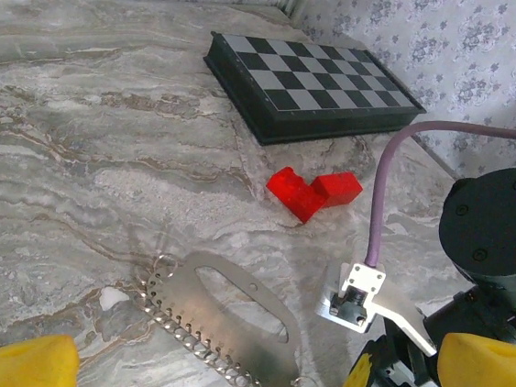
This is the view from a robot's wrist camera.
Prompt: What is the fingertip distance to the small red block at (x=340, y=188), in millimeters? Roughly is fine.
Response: 355 millimetres

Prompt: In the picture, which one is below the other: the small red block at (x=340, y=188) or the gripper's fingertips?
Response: the gripper's fingertips

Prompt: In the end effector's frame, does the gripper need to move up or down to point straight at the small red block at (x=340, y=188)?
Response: down

